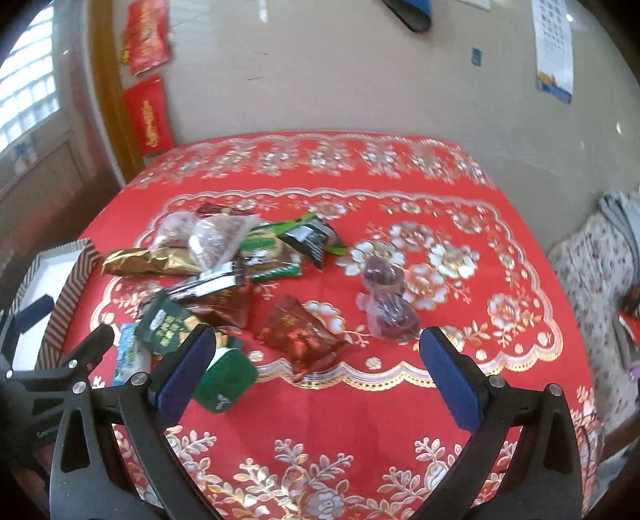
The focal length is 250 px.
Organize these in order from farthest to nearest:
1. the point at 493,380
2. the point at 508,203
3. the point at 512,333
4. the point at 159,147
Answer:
the point at 159,147, the point at 508,203, the point at 512,333, the point at 493,380

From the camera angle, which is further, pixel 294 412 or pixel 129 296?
pixel 129 296

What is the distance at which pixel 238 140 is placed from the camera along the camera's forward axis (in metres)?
0.55

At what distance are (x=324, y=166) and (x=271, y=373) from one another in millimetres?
353

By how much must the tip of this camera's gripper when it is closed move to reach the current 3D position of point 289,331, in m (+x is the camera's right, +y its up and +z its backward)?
(-0.021, -0.013, -0.043)

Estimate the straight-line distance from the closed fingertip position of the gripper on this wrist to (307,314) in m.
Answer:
0.06

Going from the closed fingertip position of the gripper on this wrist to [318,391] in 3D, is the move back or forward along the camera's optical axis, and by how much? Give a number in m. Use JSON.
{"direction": "forward", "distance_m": 0.042}

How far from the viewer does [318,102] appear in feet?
1.71

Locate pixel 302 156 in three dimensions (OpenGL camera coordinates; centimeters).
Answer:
(-2.9, 20.6, -45.2)

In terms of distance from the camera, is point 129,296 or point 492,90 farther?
point 492,90

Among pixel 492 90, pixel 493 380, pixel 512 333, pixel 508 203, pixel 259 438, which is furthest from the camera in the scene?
pixel 492 90

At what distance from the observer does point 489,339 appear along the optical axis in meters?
0.18

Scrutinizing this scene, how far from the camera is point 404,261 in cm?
25.8

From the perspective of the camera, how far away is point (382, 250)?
0.27m

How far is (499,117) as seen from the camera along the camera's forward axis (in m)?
0.45

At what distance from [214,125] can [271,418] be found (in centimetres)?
69.7

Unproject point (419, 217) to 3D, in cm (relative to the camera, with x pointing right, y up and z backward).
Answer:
(13.8, 6.1, -31.0)

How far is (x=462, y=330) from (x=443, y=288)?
0.163 ft

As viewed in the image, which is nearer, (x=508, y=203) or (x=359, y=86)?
(x=508, y=203)

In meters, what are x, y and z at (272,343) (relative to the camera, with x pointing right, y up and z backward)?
(-0.035, -0.064, -0.186)

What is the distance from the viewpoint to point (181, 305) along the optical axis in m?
0.20

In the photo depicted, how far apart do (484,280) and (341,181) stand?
25.8 centimetres

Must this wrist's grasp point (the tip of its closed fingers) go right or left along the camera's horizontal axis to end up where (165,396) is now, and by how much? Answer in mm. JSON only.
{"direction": "left", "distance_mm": 50}

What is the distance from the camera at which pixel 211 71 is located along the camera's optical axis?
1.494 ft

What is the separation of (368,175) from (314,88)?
0.31m

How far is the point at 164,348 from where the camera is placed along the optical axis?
171mm

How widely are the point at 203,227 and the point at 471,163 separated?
1.784 ft
